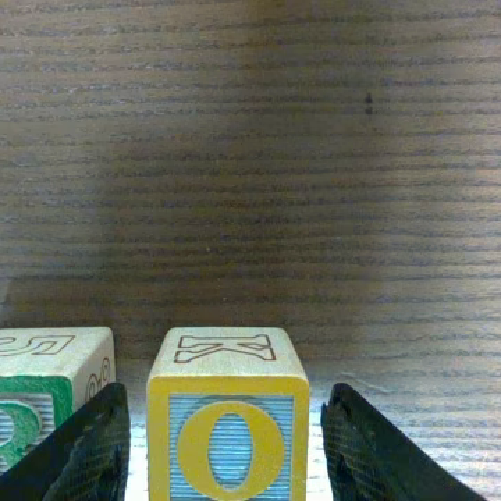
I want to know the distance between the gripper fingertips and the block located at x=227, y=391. That's about 0.7 in.
